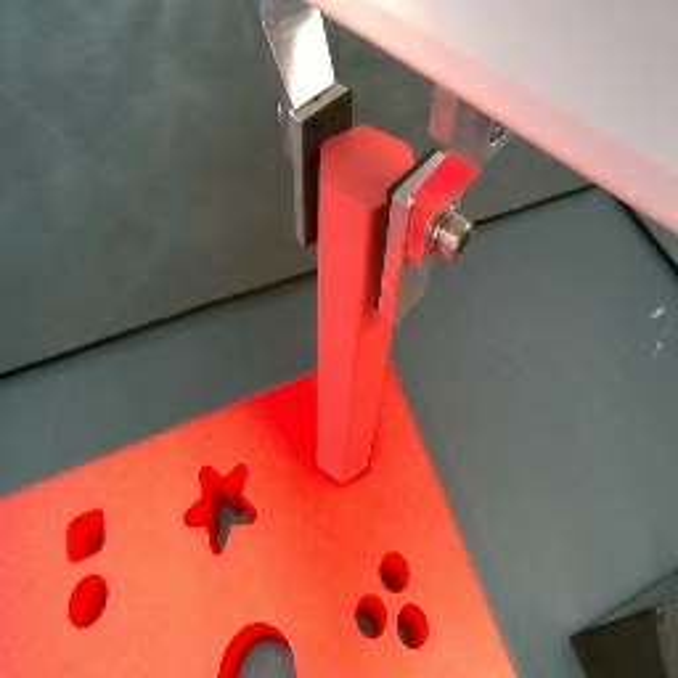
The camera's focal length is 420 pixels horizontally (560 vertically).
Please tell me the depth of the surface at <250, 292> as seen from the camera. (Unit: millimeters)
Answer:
Around 347 mm.
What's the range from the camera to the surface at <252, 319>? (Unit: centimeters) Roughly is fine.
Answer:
Around 33 cm.
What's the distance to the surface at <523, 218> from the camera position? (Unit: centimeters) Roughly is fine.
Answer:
Around 39 cm.
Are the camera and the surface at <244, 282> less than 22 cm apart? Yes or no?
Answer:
No.
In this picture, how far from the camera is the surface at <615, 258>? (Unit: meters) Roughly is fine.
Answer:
Around 0.37 m.
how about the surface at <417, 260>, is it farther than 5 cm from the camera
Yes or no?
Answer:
Yes.
